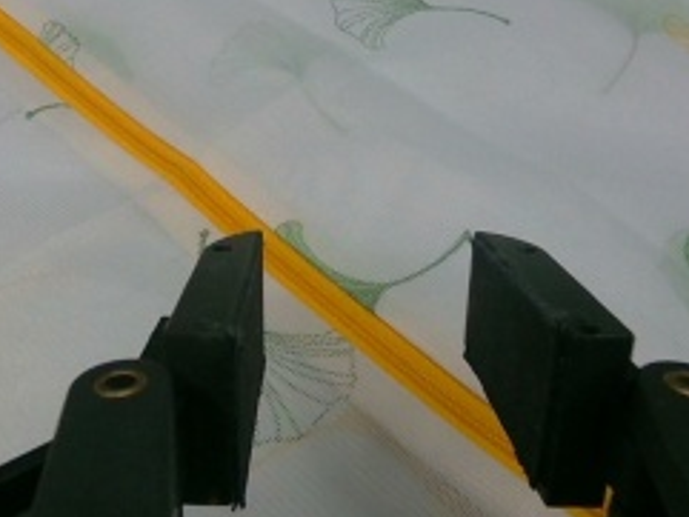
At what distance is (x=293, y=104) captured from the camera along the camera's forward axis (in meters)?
0.201

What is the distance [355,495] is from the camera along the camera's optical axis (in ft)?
0.438

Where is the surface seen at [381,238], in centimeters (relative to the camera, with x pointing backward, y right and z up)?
(-17.2, 1.0, 0.6)

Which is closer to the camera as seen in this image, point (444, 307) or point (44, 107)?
point (444, 307)

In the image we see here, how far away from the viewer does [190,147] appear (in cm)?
18.8

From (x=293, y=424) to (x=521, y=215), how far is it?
8.7 cm

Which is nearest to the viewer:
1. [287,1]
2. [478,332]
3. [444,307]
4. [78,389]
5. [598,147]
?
[78,389]

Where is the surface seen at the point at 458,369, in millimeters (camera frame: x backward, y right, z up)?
(-150, 27, -26)

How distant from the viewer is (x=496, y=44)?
0.223m

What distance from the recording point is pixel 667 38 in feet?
0.748

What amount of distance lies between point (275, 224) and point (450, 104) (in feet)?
0.244

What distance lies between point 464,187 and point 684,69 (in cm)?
10.0

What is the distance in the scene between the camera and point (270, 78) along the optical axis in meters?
0.208

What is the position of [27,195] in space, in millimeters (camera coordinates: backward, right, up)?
(-177, -93, 18)

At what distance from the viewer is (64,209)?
0.174 metres

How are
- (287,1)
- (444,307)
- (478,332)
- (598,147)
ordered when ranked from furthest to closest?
(287,1) > (598,147) > (444,307) > (478,332)

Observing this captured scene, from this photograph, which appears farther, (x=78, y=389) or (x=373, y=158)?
(x=373, y=158)

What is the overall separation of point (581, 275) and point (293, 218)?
7.9 cm

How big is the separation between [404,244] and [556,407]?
0.322 feet

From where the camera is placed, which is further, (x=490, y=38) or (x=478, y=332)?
(x=490, y=38)

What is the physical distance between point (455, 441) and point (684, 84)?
153 mm

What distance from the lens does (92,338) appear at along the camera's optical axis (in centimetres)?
15.2

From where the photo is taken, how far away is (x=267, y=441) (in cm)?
13.9
